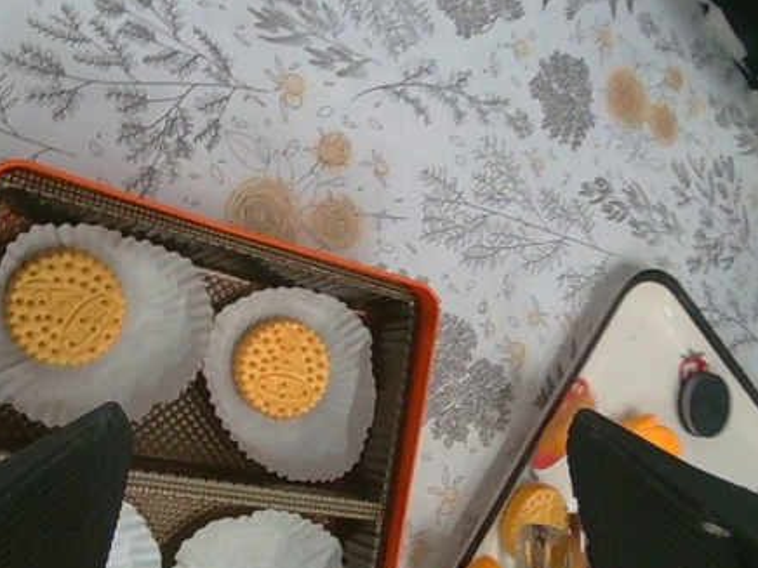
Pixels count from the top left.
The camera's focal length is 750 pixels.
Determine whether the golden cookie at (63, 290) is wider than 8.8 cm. no
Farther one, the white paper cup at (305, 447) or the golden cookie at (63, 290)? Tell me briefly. The white paper cup is more distant.
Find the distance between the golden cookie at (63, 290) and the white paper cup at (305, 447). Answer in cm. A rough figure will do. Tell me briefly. Roughly 13 cm in a straight line.
